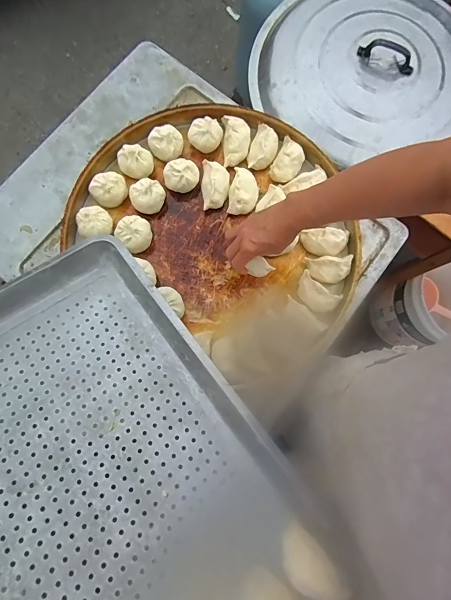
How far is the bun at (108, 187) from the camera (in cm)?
65.9
